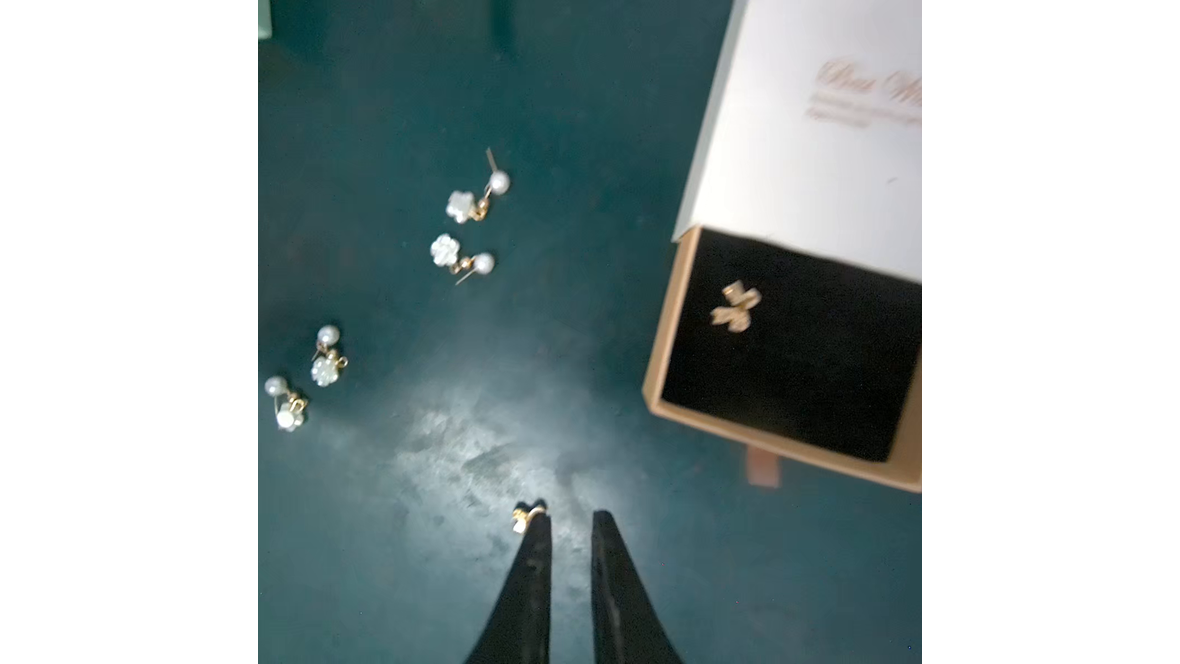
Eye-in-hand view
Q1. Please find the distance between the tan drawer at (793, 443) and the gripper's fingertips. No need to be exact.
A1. 4 inches

